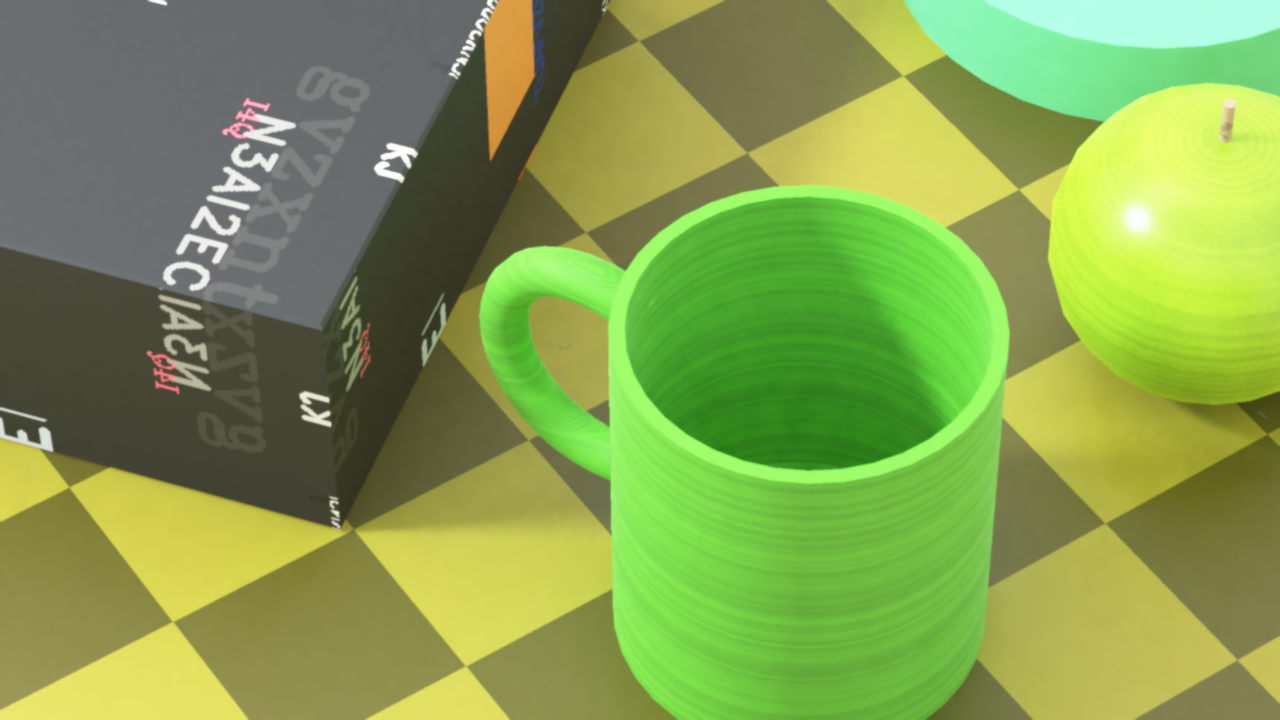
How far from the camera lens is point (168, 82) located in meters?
0.92

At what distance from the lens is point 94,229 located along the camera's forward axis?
0.89 m

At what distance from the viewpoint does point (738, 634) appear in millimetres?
853

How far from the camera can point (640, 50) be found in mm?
1010

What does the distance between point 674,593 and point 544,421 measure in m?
0.06

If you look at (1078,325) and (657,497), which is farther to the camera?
(1078,325)

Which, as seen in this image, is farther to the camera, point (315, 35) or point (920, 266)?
point (315, 35)

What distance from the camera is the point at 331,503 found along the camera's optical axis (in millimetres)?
910

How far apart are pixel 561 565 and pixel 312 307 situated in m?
0.08

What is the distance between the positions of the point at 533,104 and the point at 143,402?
4.86 inches

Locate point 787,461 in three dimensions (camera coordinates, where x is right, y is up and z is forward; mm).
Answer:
(31, -21, 923)

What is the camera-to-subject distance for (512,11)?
0.94m

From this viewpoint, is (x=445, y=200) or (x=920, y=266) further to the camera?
(x=445, y=200)

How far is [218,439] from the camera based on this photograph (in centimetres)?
90.7

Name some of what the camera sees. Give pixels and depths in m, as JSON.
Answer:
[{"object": "mug", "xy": [792, 383], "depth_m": 0.904}]

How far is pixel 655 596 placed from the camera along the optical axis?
2.828 ft

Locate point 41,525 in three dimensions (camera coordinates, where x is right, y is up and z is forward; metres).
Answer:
(-0.123, -0.034, 0.918)

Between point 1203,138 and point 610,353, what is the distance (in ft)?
0.47
